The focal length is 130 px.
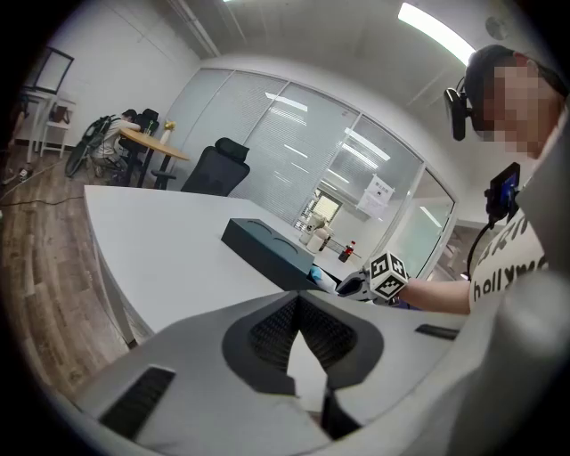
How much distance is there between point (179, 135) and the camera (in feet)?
5.564

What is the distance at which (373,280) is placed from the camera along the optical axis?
256mm

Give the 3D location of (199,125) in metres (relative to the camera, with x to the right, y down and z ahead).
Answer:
(-1.513, -1.621, 1.634)

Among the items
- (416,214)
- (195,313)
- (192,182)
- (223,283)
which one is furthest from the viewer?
(416,214)

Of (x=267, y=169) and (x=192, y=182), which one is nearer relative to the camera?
(x=192, y=182)

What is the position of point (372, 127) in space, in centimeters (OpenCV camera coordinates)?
(105.9, -126.2, 137.2)

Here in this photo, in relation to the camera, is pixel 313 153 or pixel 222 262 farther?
pixel 313 153

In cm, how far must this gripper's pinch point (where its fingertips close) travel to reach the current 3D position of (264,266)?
22.3

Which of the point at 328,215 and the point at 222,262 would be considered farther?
the point at 328,215

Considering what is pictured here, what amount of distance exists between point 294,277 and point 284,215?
1.368m

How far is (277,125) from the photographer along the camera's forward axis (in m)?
1.511

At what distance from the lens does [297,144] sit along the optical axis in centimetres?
151.7

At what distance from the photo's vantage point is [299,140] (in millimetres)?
1508

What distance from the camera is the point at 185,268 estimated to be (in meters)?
0.191

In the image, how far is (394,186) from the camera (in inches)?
57.06

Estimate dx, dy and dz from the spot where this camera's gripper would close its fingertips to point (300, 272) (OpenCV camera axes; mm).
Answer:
(12, 55, 181)

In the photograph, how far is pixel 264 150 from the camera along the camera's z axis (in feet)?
5.152

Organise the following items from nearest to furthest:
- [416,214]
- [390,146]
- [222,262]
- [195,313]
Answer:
1. [195,313]
2. [222,262]
3. [390,146]
4. [416,214]

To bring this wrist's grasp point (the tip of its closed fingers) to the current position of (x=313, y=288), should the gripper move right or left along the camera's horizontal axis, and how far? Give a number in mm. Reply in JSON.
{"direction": "right", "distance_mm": 43}

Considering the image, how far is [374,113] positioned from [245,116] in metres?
1.791

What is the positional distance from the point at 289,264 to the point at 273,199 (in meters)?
1.406

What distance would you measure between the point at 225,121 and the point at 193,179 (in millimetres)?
1210

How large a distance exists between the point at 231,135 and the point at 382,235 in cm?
246.6

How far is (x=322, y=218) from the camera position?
2.430 feet

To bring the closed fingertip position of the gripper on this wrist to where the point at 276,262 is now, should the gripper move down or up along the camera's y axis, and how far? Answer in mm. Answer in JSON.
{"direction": "down", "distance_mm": 36}

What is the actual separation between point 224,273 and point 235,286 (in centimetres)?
3.5

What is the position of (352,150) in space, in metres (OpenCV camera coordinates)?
(0.747, -0.917, 1.455)
